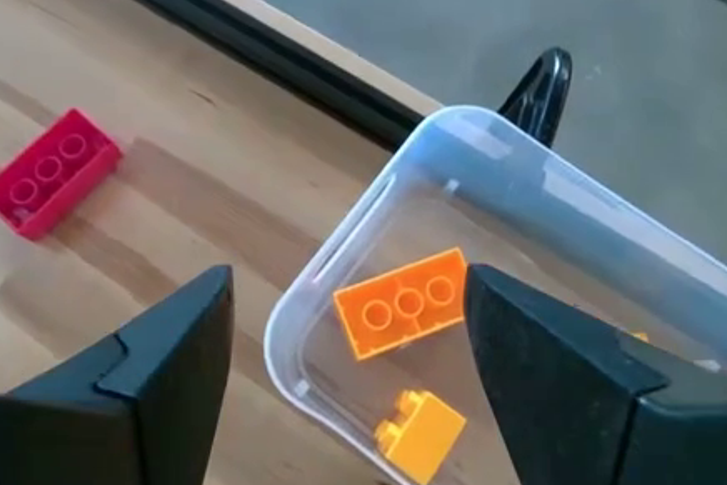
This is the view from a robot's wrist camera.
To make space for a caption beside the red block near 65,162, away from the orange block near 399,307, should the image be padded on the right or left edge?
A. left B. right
A. left
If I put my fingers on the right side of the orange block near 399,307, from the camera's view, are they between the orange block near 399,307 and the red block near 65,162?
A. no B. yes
A. no
